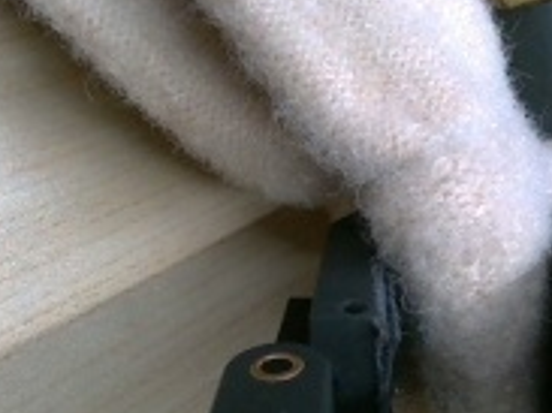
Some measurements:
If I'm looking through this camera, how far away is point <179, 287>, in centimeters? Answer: 10.3
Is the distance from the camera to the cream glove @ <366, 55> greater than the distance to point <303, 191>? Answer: No.
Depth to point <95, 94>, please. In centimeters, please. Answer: 10.7
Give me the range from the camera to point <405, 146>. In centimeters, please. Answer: 7.9
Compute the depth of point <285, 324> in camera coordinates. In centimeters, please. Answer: 9.6
